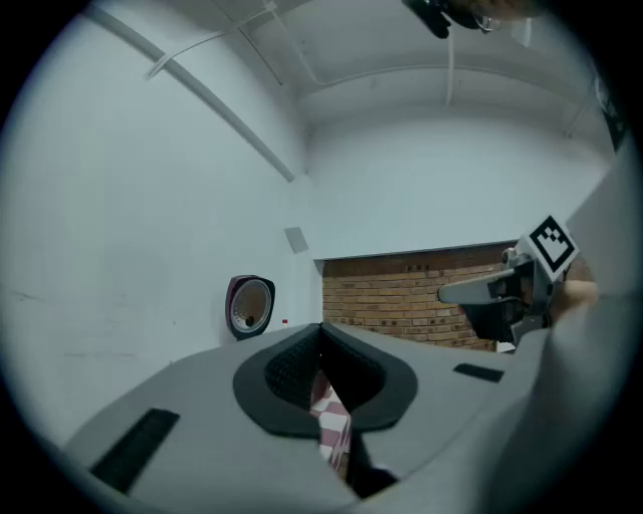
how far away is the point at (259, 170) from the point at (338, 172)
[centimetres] around 72.0 cm
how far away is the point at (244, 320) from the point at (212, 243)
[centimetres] around 38.3 cm
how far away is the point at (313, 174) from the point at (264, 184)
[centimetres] around 62.8 cm
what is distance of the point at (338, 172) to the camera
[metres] around 1.306 m
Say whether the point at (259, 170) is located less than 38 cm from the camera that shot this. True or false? false
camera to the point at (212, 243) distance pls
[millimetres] around 624 mm
